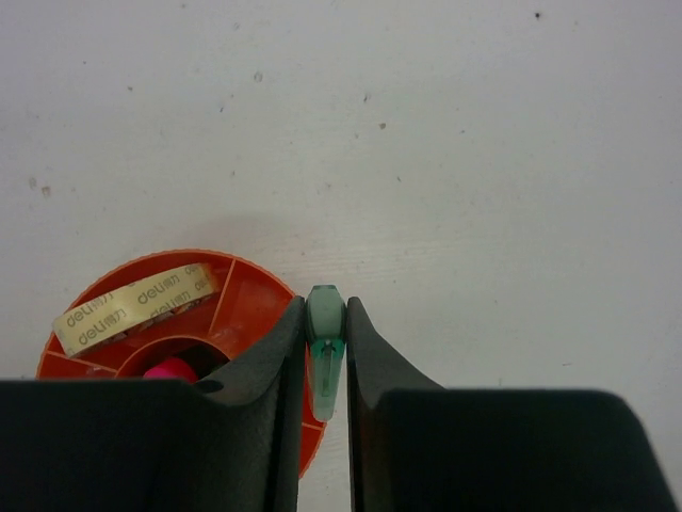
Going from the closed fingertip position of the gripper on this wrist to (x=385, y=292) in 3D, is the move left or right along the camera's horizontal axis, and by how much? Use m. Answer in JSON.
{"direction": "right", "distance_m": 0.038}

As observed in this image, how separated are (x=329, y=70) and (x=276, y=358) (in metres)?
0.310

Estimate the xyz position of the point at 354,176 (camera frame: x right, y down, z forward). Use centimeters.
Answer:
(0.5, -6.7, 33.8)

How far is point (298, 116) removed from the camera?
33.6 centimetres

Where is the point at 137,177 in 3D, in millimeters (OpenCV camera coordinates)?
(-158, -61, 311)

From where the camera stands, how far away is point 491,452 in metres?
0.031

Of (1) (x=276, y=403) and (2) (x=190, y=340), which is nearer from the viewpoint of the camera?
(1) (x=276, y=403)

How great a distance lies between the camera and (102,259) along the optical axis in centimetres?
30.1

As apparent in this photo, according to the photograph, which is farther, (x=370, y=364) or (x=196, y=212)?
(x=196, y=212)

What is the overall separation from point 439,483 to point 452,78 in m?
0.384

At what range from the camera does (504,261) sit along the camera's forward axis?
0.351 m

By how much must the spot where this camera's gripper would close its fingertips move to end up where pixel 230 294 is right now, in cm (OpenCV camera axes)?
(-5.5, -0.5, 7.6)

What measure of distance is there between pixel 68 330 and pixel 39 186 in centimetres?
18.1

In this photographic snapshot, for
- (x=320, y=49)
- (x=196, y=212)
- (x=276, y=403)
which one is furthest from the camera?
(x=320, y=49)

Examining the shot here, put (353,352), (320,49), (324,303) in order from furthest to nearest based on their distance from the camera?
1. (320,49)
2. (324,303)
3. (353,352)

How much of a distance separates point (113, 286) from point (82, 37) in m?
0.223

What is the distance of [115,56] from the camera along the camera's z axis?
0.318 meters

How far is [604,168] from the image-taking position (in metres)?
0.376

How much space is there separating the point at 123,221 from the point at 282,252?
0.120 metres

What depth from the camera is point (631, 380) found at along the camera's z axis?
1.172 feet

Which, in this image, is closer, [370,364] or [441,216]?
[370,364]

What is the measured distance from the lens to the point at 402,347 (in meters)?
0.329

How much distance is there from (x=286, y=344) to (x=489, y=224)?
11.42 inches

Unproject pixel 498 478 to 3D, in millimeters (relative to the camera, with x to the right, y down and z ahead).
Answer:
(11, 16, 30)

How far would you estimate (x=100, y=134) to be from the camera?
1.016 feet

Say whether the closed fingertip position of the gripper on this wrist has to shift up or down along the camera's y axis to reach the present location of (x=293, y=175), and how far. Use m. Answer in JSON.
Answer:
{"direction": "up", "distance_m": 0.091}

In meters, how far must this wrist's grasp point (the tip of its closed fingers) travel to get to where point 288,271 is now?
0.178
